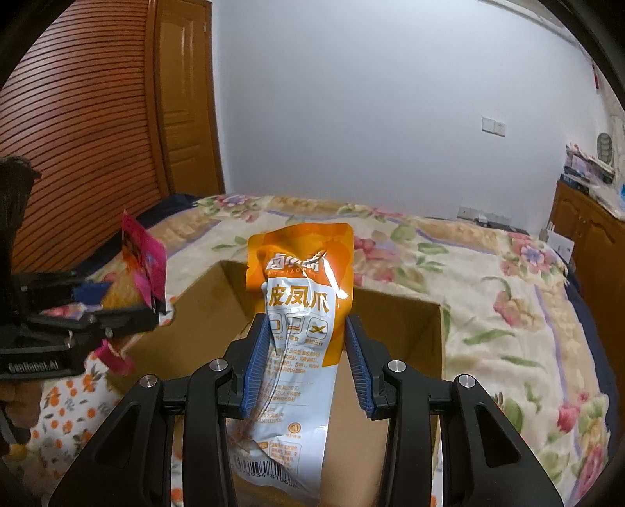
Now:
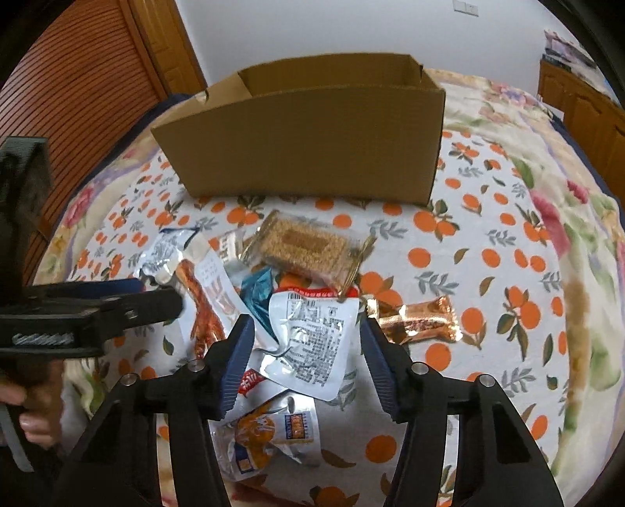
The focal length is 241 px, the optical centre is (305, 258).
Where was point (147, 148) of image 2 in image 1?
hidden
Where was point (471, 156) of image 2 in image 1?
hidden
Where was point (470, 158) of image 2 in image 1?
hidden
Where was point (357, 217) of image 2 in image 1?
out of view
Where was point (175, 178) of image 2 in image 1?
hidden
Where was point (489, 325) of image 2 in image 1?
out of view
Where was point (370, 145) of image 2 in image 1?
out of view
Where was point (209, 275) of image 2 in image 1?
out of view
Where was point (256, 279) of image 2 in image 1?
out of view
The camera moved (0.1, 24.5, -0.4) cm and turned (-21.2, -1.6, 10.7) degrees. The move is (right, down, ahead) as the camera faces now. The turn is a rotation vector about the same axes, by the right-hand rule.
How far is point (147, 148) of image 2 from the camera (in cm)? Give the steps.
Match in image 1: hidden, so can't triangulate
Estimated depth ≈ 49.6 cm
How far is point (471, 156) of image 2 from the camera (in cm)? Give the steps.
Match in image 1: hidden, so can't triangulate
Estimated depth ≈ 26.1 cm
